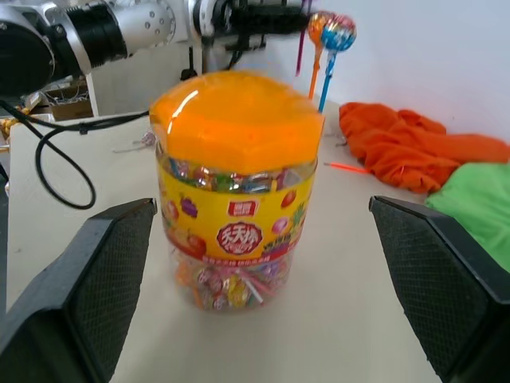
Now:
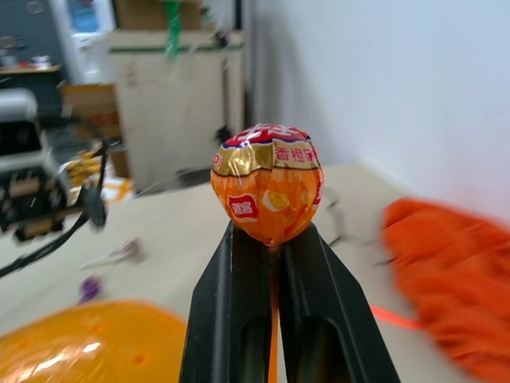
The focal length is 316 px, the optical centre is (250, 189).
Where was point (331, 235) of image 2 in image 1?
hidden
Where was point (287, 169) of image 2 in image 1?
moved
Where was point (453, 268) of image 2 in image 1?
[387, 130]
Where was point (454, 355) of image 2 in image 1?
[389, 174]
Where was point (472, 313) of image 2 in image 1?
[400, 147]
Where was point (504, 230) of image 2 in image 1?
[416, 113]
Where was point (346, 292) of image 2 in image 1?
on the gripper
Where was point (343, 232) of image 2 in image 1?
hidden
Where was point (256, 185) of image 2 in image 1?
moved
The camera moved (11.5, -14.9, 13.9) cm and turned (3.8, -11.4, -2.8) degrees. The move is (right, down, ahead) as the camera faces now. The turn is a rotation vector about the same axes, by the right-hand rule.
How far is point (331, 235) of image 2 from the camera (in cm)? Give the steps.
Match in image 1: hidden, so can't triangulate
Depth ~ 52.0 cm
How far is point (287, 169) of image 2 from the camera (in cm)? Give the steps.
Match in image 1: it moved, so can't triangulate
Depth ~ 6.7 cm
